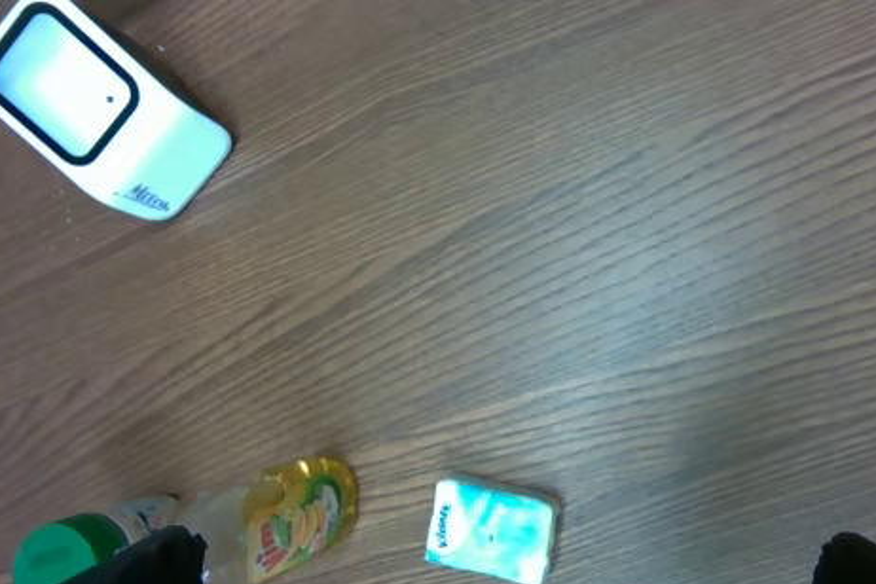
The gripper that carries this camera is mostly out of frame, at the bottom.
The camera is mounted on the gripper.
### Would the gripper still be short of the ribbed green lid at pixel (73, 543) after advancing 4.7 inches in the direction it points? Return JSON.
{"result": true}

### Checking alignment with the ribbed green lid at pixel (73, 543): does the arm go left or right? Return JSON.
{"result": "left"}

